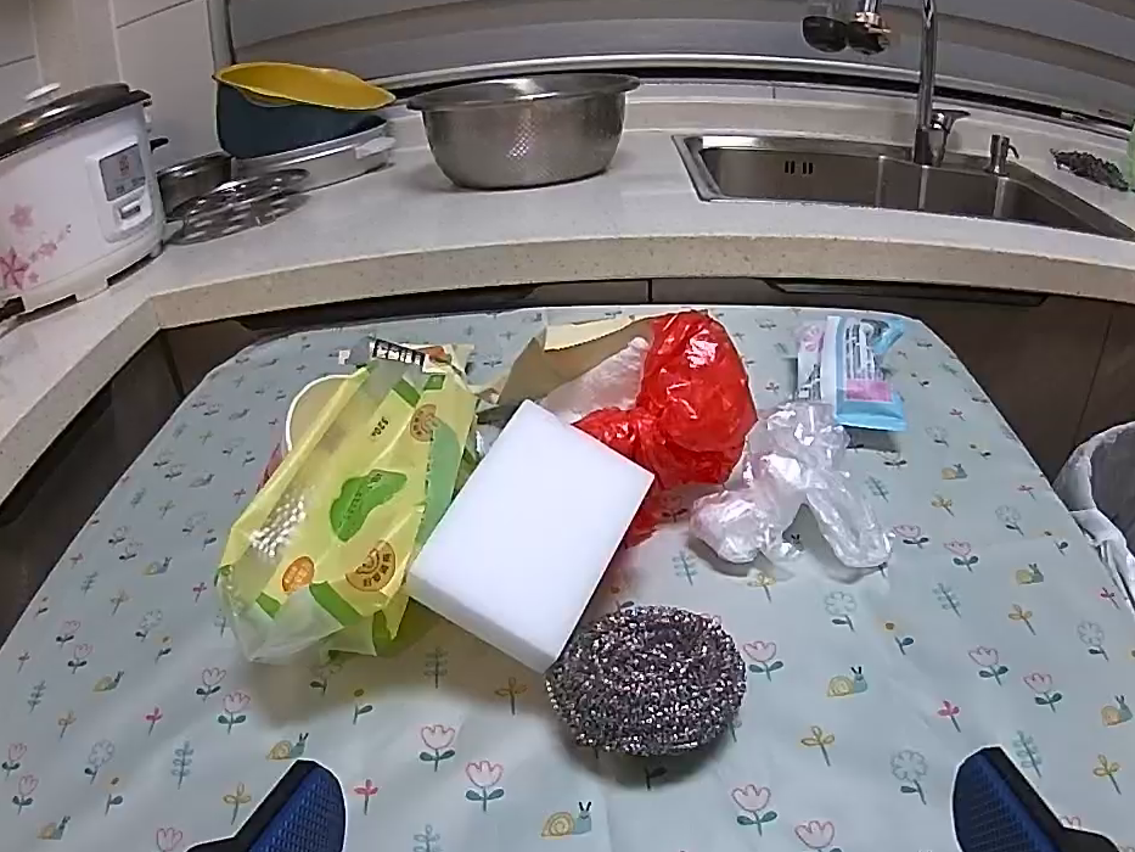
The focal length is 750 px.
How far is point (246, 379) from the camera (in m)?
0.60
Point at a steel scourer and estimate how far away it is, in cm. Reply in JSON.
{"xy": [646, 682], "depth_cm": 28.6}
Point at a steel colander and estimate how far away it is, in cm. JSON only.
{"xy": [518, 128], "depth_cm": 70.9}
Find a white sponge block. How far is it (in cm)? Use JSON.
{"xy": [531, 536], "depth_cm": 30.1}
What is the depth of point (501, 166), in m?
0.74
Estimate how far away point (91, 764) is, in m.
0.28
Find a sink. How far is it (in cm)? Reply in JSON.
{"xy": [895, 177], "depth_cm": 100.3}
